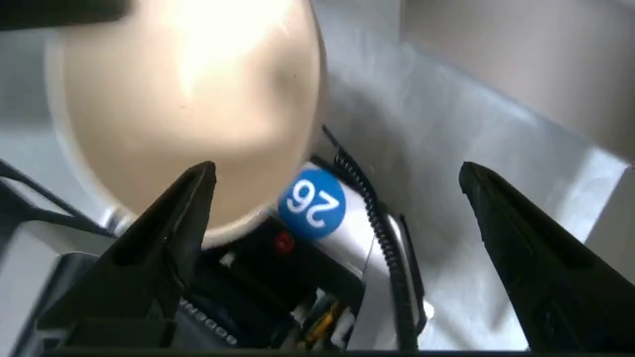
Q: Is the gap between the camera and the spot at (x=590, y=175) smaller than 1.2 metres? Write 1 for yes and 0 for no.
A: 1
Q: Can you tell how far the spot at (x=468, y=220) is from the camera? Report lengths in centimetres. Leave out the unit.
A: 64.4
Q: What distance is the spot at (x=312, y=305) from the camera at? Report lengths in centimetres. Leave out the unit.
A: 55.2
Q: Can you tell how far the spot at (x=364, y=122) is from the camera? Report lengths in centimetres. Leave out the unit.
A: 67.8
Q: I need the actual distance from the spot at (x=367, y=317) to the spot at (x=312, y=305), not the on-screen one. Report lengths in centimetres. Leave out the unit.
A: 12.9
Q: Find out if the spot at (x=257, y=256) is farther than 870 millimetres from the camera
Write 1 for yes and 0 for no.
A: 0
